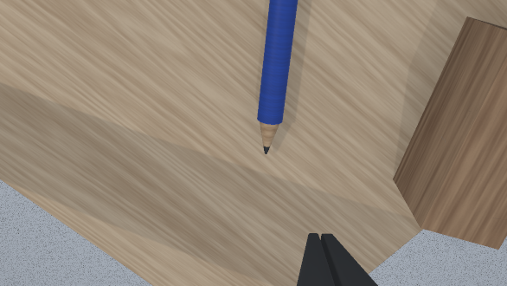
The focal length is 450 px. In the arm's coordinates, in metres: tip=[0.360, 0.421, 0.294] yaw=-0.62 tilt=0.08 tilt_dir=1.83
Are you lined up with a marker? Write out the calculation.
Marker: at (278, 49)
Going straight down, the gripper lands at: (281, 58)
Offset right in the image ≈ -0.002 m
Offset up in the image ≈ 0.006 m
Image right, in the arm's axes = (cos(yaw), sin(yaw)) = (cos(-0.62), sin(-0.62)) = (0.814, -0.581)
Image up, in the arm's axes = (-sin(yaw), cos(yaw)) = (0.581, 0.814)
Move = offset right · image right + offset up · image up = -0.002 · (0.814, -0.581) + 0.006 · (0.581, 0.814) = (0.002, 0.006) m
New position = tip + move = (0.360, 0.421) + (0.002, 0.006) = (0.362, 0.427) m
Length of the move = √(0.002² + 0.006²) = 0.006 m
Lined up (within 0.02 m)? 0.006 < 0.02, so yes
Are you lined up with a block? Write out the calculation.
Block: at (491, 130)
Going straight down, the gripper lands at: (281, 58)
Offset right in the image ≈ 0.125 m
Offset up in the image ≈ -0.026 m
Image right, in the arm's axes = (cos(yaw), sin(yaw)) = (cos(-0.62), sin(-0.62)) = (0.814, -0.581)
Image up, in the arm's axes = (-sin(yaw), cos(yaw)) = (0.581, 0.814)
Move = offset right · image right + offset up · image up = 0.125 · (0.814, -0.581) + (-0.026) · (0.581, 0.814) = (0.087, -0.094) m
New position = tip + move = (0.360, 0.421) + (0.087, -0.094) = (0.447, 0.327) m
Length of the move = √(0.087² + (-0.094)²) = 0.128 m
Lined up (within 0.02 m)? 0.128 ≥ 0.02, so no
